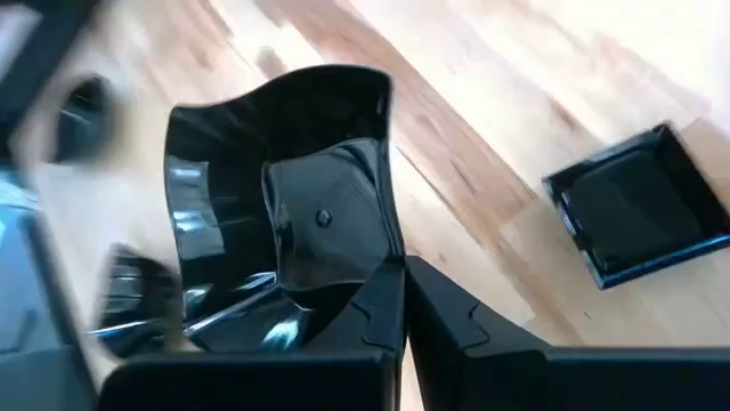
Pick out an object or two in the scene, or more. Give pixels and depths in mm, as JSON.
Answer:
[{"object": "flat square plate", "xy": [639, 217], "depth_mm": 183}]

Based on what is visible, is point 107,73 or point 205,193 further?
point 107,73

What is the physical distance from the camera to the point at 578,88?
0.21m

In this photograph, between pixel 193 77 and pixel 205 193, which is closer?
pixel 205 193

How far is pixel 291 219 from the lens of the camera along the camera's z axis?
131mm

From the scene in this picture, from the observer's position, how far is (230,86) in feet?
1.04

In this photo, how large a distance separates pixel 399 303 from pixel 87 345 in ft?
1.40

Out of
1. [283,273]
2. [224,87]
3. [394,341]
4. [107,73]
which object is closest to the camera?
[394,341]

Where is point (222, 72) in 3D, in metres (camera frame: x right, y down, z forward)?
(-0.131, -0.118, 0.324)

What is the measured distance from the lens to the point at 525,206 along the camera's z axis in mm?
214

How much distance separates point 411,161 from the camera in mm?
245

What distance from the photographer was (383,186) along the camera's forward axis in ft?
0.39

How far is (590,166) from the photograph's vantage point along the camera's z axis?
0.20 meters

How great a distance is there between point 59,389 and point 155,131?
0.27m

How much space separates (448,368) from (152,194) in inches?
14.19

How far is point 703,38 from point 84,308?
1.744 feet

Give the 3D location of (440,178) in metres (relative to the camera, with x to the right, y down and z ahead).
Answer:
(0.044, -0.018, 0.236)

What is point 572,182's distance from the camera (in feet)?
0.65
